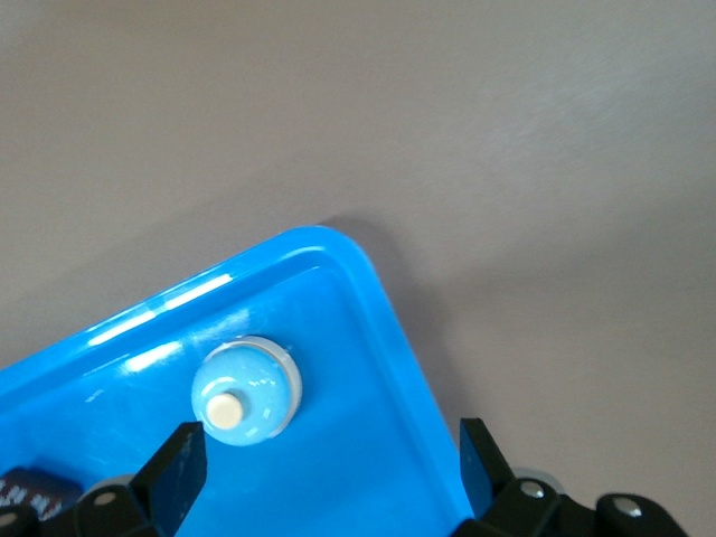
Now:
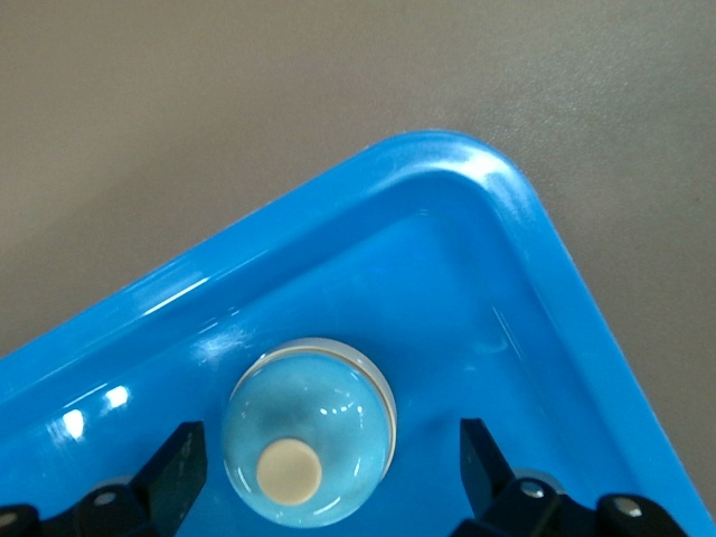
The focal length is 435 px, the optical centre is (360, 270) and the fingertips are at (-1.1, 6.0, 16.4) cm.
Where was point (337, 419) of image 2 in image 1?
[258, 386]
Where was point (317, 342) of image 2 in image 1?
[256, 340]
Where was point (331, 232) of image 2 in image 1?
[262, 277]
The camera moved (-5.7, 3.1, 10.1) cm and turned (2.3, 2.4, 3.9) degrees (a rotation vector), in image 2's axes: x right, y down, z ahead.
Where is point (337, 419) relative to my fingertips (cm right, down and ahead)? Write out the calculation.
In image 1: (258, 386)
Lens distortion: small
Corrected for the turn = (258, 386) rotated by (-2.3, -2.4, -3.9) degrees = (246, 414)
Disparity in x = 246 - 337 = -91 px
Pixels from centre = 246 - 360 = -114 px
Depth = (focal length * move right - pixels from centre * move ahead) / disparity = (435 * (-5.7) - (-114) * 10.1) / (-91) = (-2479.5 - (-1151.4)) / (-91) = -1328.1 / (-91) = 14.6 cm
Right of the camera = (x - centre x) * depth / focal length = (337 - 360) * 14.6 / 435 = -0.8 cm
Down from the camera = (y - centre y) * depth / focal length = (419 - 270) * 14.6 / 435 = 5.0 cm
From the fingertips = (right, down, depth) - fingertips = (-0.8, 5.0, 14.6) - (-1.1, 6.0, 16.4) = (0.3, -1.0, -1.8) cm
Between the fingers? maybe
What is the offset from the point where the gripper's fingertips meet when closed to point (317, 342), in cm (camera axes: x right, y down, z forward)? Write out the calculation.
In image 1: (256, 340)
Lens distortion: small
Corrected for the turn = (256, 340) rotated by (-2.3, -2.4, -3.9) degrees = (241, 367)
Disparity in x = 241 - 317 = -76 px
Pixels from centre = 241 - 360 = -119 px
Depth = (focal length * move right - pixels from centre * move ahead) / disparity = (435 * (-5.7) - (-119) * 10.1) / (-76) = (-2479.5 - (-1201.9)) / (-76) = -1277.6 / (-76) = 16.8 cm
Right of the camera = (x - centre x) * depth / focal length = (317 - 360) * 16.8 / 435 = -1.7 cm
Down from the camera = (y - centre y) * depth / focal length = (342 - 270) * 16.8 / 435 = 2.8 cm
From the fingertips = (right, down, depth) - fingertips = (-1.7, 2.8, 16.8) - (-1.1, 6.0, 16.4) = (-0.6, -3.2, 0.4) cm
Between the fingers? no
